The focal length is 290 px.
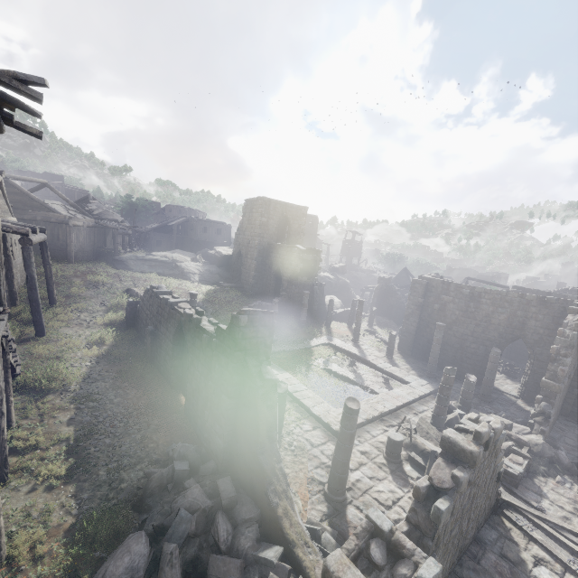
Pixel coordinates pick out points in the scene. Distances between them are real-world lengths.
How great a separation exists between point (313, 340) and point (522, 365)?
63.1 feet

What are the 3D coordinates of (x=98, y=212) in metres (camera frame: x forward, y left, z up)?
(35.97, 23.66, 9.50)

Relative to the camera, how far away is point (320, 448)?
1178 centimetres

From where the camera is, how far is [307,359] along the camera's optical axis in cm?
2109

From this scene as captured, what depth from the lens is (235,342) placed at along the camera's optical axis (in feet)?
26.8

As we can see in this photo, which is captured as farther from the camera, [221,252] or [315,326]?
[221,252]

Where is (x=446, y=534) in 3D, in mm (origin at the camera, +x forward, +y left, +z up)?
(6461, -3523, -5482)

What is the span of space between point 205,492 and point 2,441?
5.38m

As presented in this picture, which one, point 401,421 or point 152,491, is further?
point 401,421

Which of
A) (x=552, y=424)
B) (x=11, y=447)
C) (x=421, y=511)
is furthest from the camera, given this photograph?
(x=552, y=424)

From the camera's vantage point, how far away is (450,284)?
886 inches

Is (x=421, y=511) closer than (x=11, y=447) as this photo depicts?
Yes

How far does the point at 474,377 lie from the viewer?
15719 millimetres

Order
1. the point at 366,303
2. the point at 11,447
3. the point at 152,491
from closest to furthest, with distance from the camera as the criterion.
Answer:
the point at 152,491, the point at 11,447, the point at 366,303

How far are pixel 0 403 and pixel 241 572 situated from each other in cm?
714

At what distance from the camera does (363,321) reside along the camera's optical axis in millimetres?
35094

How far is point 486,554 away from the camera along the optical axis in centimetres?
825

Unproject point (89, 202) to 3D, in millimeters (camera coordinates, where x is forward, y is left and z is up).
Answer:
(36906, 25431, 11014)

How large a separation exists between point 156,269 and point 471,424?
31236mm

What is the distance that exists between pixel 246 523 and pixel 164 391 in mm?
7833

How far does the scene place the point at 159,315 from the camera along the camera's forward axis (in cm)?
1484

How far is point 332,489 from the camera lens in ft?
30.6

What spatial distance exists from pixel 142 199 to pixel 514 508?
9090cm
